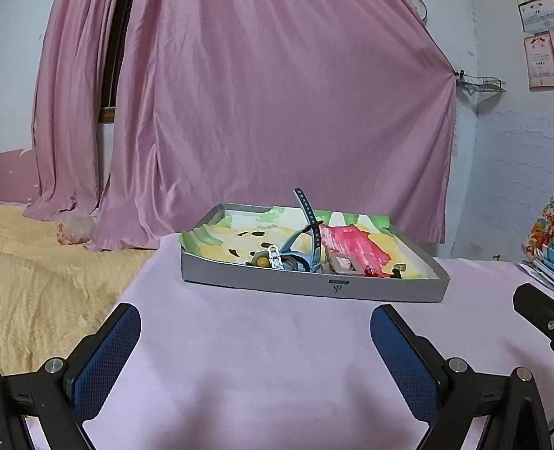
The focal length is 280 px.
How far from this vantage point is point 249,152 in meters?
1.09

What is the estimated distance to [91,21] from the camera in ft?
2.82

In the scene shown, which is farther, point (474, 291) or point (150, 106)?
point (150, 106)

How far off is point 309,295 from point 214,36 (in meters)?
1.12

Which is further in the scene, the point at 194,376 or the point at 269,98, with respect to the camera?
the point at 269,98

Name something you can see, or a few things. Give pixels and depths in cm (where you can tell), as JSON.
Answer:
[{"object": "pink cloth", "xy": [260, 365], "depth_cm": 20.4}, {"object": "blue watch", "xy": [308, 236]}, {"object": "grey tray", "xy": [312, 286], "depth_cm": 30.4}, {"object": "white chain", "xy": [275, 257]}, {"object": "pink curtain", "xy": [260, 85], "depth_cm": 104.0}]

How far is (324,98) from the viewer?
3.542 ft

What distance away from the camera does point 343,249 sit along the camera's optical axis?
0.46 m

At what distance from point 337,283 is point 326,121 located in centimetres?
95.3

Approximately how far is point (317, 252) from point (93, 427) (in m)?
0.30

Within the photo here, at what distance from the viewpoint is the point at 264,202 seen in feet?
3.73

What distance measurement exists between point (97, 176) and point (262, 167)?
0.88 meters

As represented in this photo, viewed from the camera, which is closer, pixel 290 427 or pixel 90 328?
pixel 290 427

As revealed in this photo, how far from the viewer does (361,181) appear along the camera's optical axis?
1165 mm

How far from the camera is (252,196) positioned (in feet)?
3.69

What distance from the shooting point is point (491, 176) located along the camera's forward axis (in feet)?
3.67

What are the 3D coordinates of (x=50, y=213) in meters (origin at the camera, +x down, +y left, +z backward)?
(-0.070, 1.276, -1.189)

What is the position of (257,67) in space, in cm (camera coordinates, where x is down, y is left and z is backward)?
(-65.4, 6.9, -102.2)
